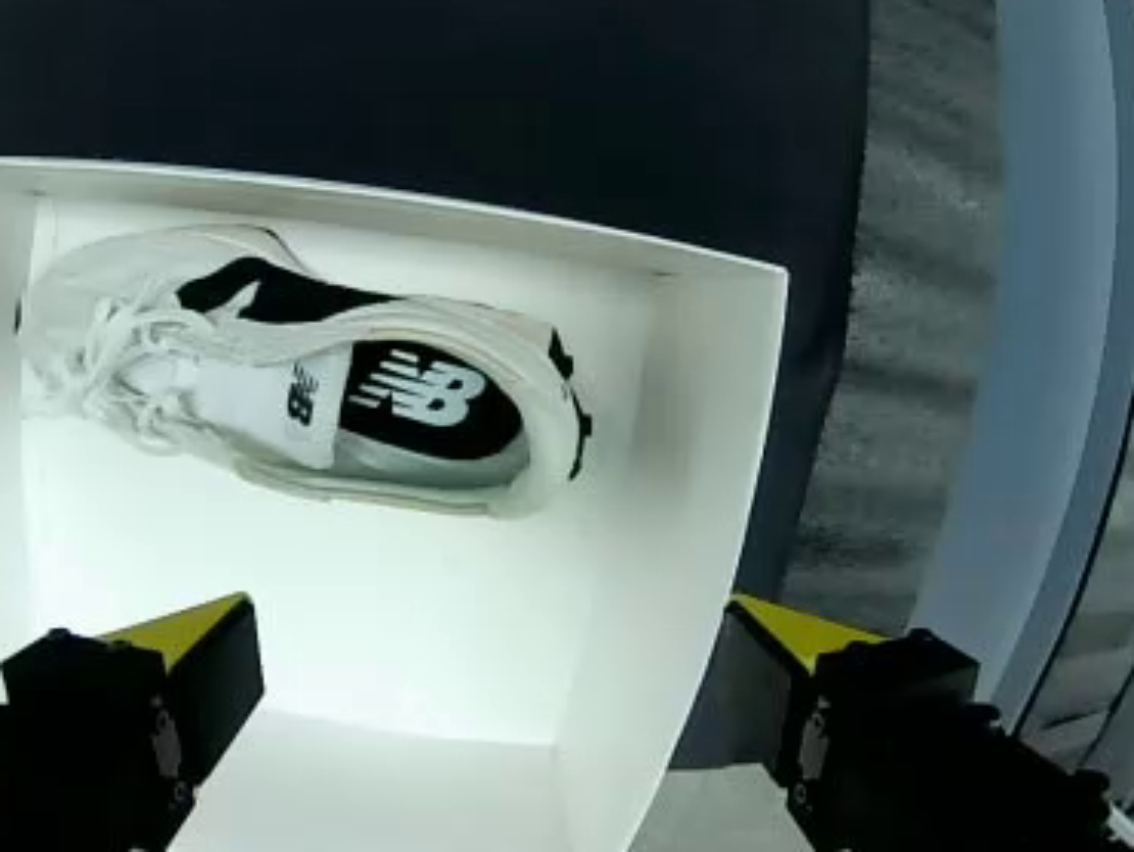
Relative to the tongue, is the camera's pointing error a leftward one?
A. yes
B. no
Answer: B.
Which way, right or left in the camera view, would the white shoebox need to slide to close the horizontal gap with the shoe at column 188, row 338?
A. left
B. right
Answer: A.
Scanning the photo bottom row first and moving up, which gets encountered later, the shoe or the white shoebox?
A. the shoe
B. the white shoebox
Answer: A.
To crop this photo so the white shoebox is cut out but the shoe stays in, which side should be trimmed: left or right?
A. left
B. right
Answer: B.
